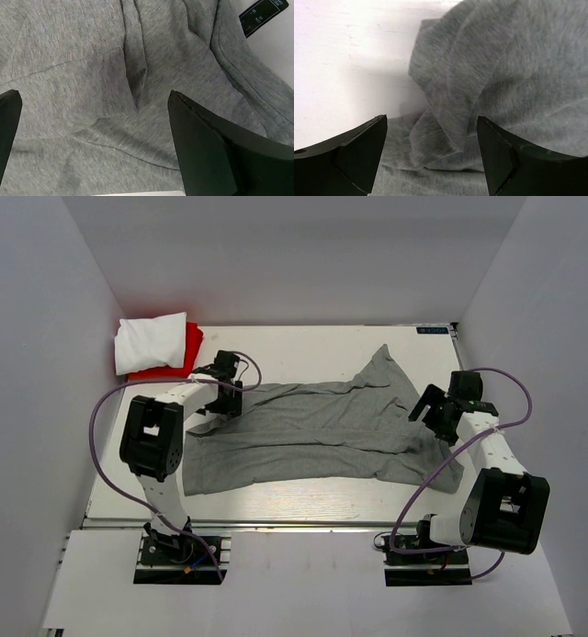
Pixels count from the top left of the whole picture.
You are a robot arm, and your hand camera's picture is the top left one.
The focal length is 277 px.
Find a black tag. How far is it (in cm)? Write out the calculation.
Location: (264, 11)
Edges: (254, 3), (268, 21)
Span in the image = √((268 − 254)² + (21 − 3)²) = 23 px
Real span ≈ 1.6 cm
Depth = focal length × real span / span in the image = 277 × 1.6 / 23 = 19.3 cm
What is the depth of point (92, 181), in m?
0.269
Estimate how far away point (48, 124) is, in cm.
24.4
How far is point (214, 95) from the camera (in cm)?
19.8
